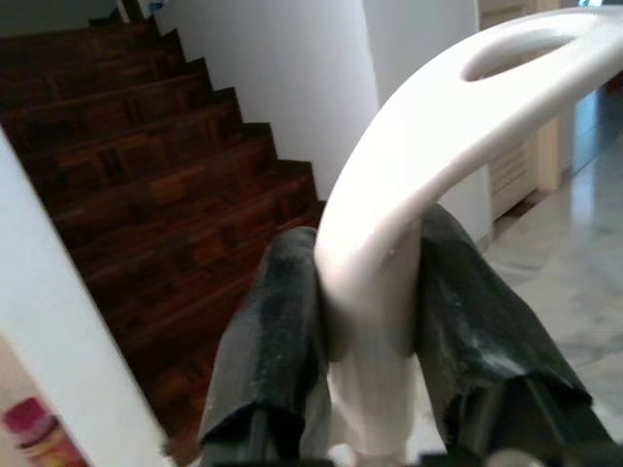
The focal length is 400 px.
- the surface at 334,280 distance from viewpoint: 70 mm
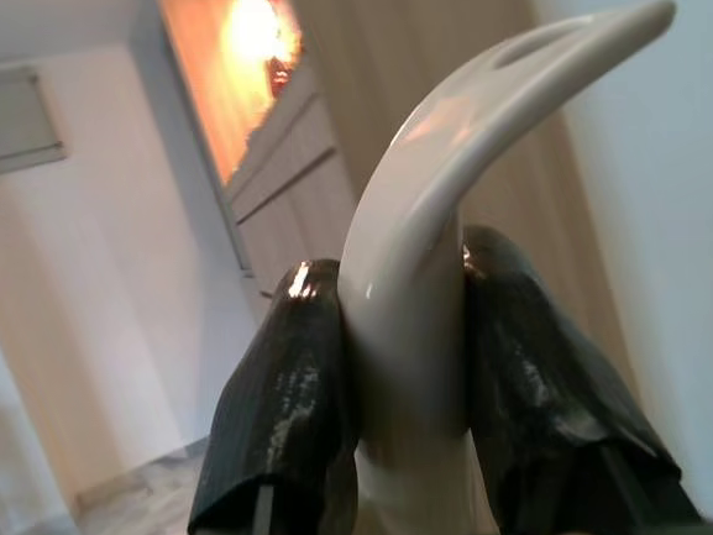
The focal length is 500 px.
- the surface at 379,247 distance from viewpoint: 71 mm
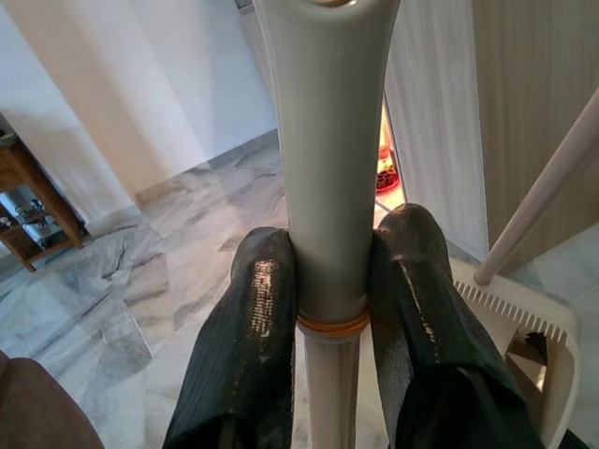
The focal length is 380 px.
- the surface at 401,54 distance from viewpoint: 950 mm
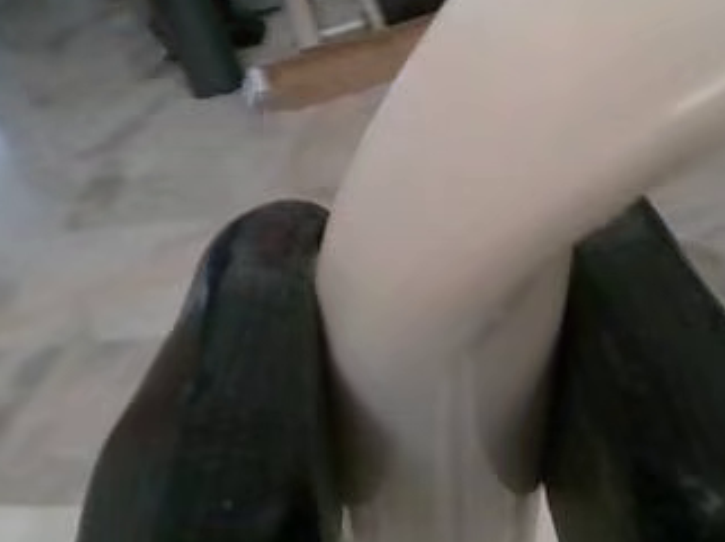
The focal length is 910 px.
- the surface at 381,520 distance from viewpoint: 87 mm
